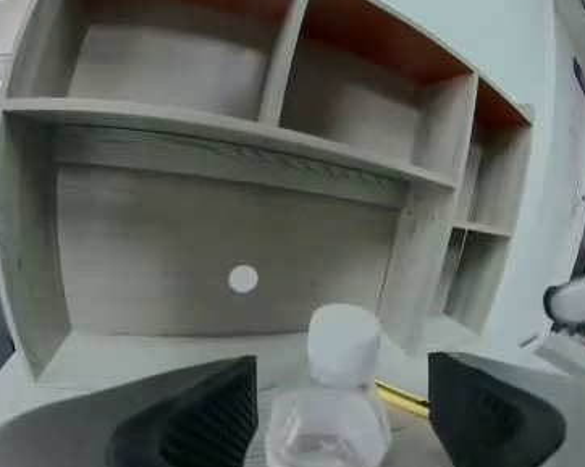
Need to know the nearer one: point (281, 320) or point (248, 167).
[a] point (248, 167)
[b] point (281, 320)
a
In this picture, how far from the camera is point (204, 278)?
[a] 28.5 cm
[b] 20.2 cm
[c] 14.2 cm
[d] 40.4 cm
d
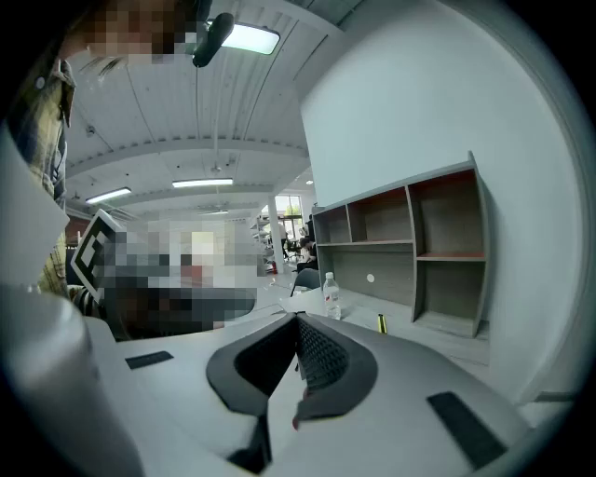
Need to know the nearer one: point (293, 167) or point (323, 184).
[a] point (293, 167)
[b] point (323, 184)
b
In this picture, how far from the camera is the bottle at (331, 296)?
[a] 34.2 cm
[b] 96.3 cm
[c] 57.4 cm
c
